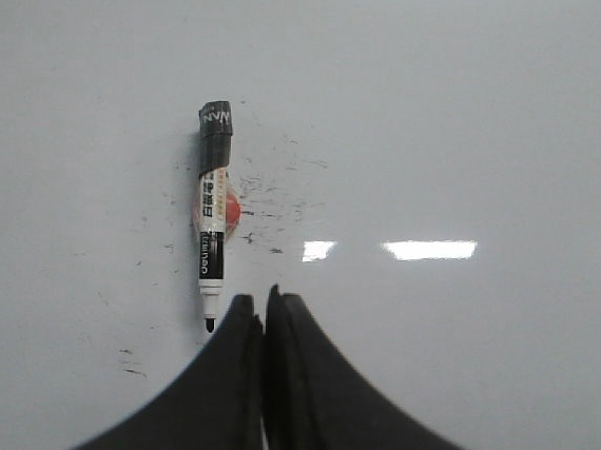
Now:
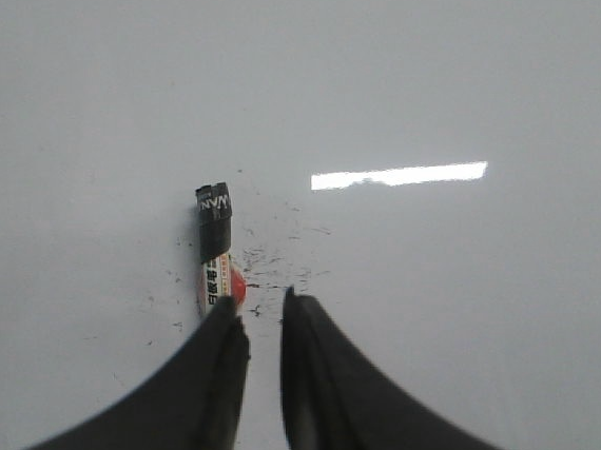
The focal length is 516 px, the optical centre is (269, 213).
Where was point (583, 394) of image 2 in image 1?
[577, 342]
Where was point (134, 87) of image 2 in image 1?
[148, 19]
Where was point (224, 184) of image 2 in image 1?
[227, 103]
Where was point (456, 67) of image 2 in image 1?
[451, 21]
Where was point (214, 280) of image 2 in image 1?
[210, 192]
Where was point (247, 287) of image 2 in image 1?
[241, 213]
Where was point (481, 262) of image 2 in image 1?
[474, 204]
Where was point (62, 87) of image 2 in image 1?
[80, 14]
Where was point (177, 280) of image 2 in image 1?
[173, 203]
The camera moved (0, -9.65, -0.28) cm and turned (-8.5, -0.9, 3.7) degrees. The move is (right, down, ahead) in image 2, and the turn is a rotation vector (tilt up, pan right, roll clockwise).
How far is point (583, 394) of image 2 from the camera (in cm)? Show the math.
In image 1: (577, 342)
Lens distortion: small
Corrected for the turn = (577, 342) rotated by (8.5, 0.9, -3.7) degrees = (586, 244)
Disparity in y = 244 - 394 = -150 px
Pixels from centre = 244 - 213 = 31 px
Depth = (focal length * move down - pixels from centre * move ahead) / disparity = (516 * (-9.65) - 31 * (-0.28)) / (-150) = (-4979.4 - (-8.68)) / (-150) = -4970.72 / (-150) = 33.1 cm
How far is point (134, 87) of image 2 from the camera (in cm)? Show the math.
In image 1: (148, 19)
Lens distortion: small
Corrected for the turn = (148, 19) rotated by (8.5, 0.9, -3.7) degrees = (133, -64)
Disparity in y = -64 - 87 = -151 px
Pixels from centre = -64 - 213 = -277 px
Depth = (focal length * move down - pixels from centre * move ahead) / disparity = (516 * (-9.65) - (-277) * (-0.28)) / (-151) = (-4979.4 - 77.56) / (-151) = -5056.96 / (-151) = 33.5 cm
